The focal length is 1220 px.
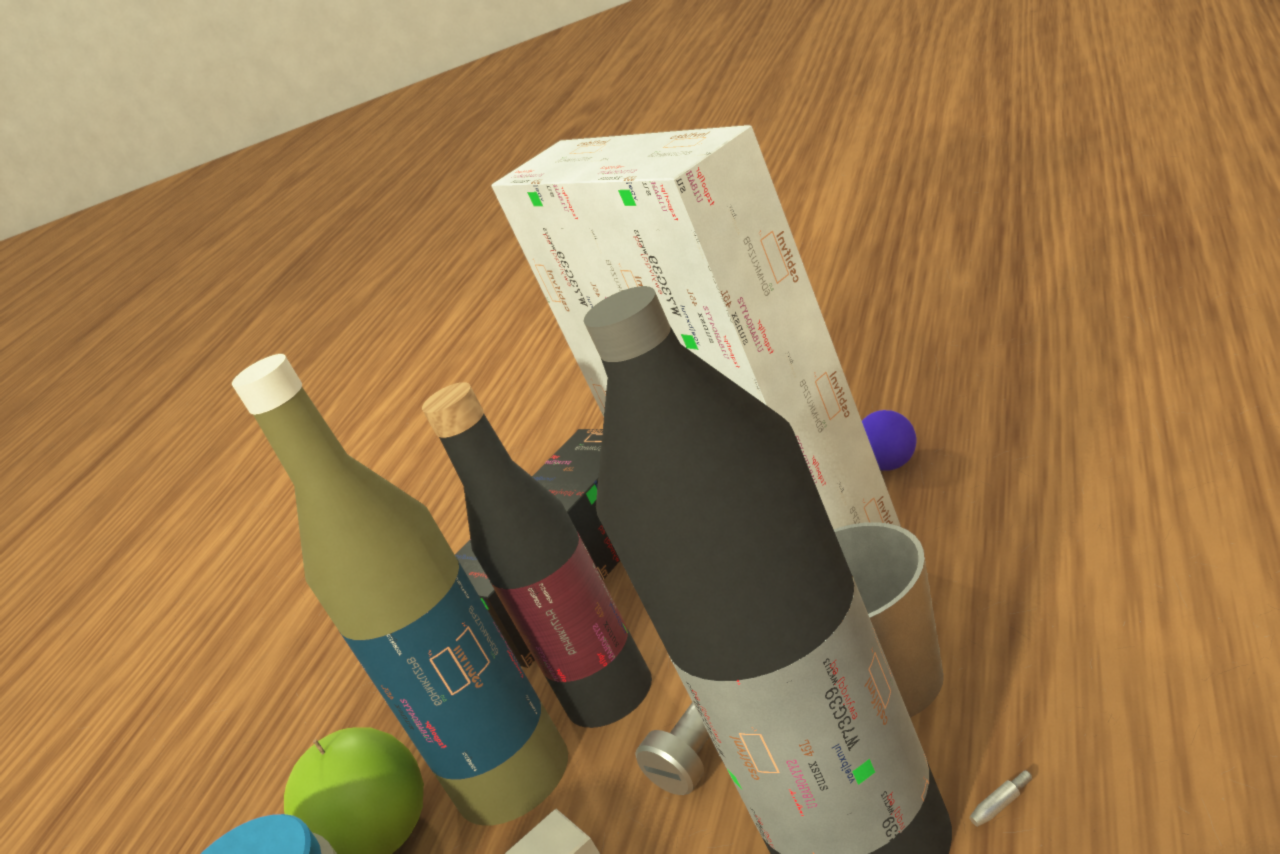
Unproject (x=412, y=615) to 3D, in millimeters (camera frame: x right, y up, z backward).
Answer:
(-122, -101, -655)

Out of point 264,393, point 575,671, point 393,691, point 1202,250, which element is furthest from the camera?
point 1202,250

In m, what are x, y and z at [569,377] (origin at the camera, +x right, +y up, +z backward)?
(-0.071, 0.050, -1.240)

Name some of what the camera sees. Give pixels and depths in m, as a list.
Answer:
- bottle (754,598): 0.483 m

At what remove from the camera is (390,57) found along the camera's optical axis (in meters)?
3.370

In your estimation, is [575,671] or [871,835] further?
[575,671]

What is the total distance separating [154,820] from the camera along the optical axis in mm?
869

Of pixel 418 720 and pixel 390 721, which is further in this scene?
pixel 390 721

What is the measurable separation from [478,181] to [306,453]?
60.94 inches

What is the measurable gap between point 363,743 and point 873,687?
1.102 feet

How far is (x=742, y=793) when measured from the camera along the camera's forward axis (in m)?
0.562

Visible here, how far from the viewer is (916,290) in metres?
1.095

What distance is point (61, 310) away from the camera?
2636mm

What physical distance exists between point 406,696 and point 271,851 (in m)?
0.104

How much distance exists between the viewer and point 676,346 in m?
0.473

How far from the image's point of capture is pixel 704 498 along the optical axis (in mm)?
466

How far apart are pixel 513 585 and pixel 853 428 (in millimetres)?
219

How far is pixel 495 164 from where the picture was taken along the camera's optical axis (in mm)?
2168
